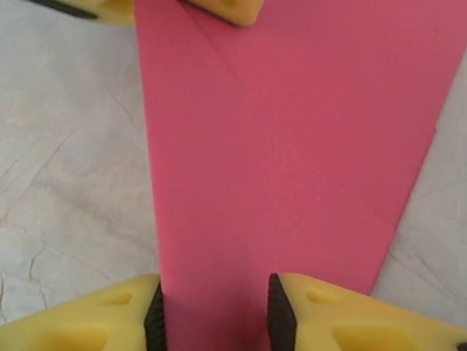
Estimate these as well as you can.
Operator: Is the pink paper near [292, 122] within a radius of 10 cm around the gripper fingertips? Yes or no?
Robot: Yes
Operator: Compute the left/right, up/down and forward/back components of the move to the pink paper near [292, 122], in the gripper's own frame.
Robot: Right by 1.8 cm / up by 2.2 cm / forward by 3.5 cm
